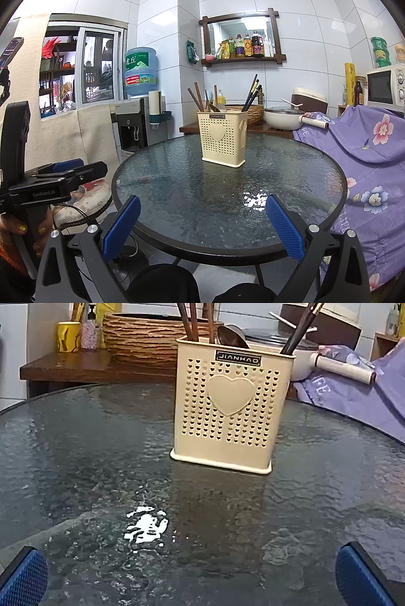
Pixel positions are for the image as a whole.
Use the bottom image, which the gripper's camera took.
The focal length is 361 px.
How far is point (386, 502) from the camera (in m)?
0.421
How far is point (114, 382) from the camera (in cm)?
96.3
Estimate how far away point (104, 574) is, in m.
0.267
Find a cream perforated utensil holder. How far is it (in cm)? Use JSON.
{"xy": [230, 414], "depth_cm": 43.8}
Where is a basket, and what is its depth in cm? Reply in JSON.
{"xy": [135, 337], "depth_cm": 96.4}
